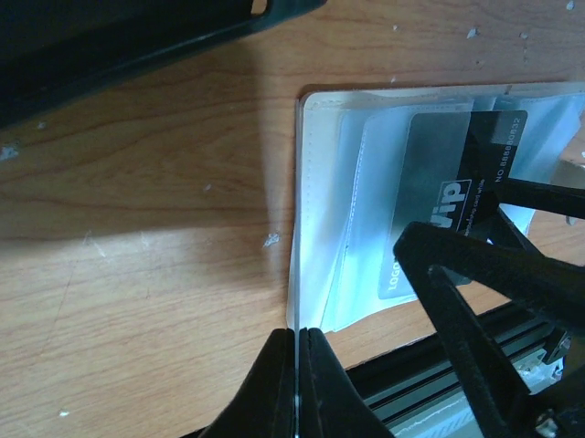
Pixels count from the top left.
> At what distance from the camera does the surface at (385, 46) appear?
118 millimeters.
> How much extra distance from the camera does the surface at (547, 94) have compared with the surface at (42, 288)?
67 millimeters.
> What is the distance between the camera and the surface at (446, 326)?
114 millimeters.
> For this image, determine the depth of the surface at (210, 162).
108 millimeters.
> How far is the surface at (525, 393) from where the picture was taken?
105 millimeters.
> What's the depth of the surface at (23, 202) in this frame?
89 millimeters.
> Let me check the distance from the surface at (385, 46) to the surface at (210, 162).
69 millimeters.
> Using depth, how far is the surface at (547, 94) from the surface at (525, 393)?
139 millimeters.
